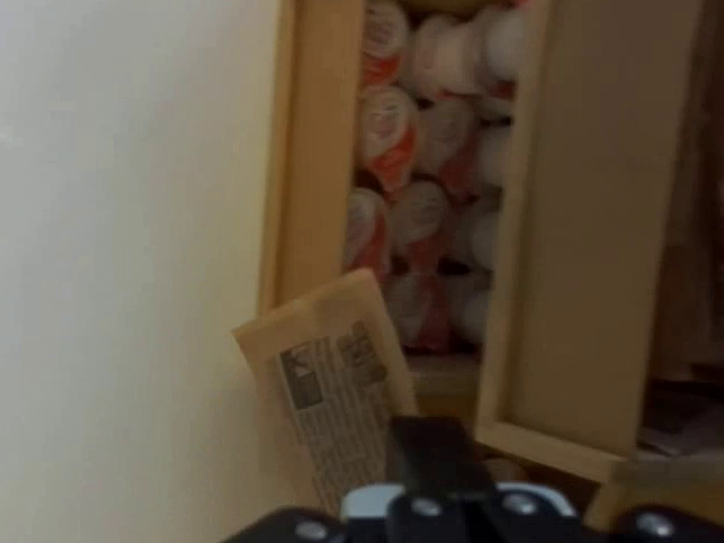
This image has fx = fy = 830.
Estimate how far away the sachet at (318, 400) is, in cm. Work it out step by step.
Physical span ~ 3.4 cm
Edges: (267, 418), (409, 370)
Apparent span = sqrt((409 - 267)**2 + (418 - 370)**2) = 150 px
Distance = focal length * physical span / apparent span = 830 * 3.4 / 150 = 18.8 cm
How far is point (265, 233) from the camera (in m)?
0.357
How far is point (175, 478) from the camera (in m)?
0.357
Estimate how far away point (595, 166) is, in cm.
23.1
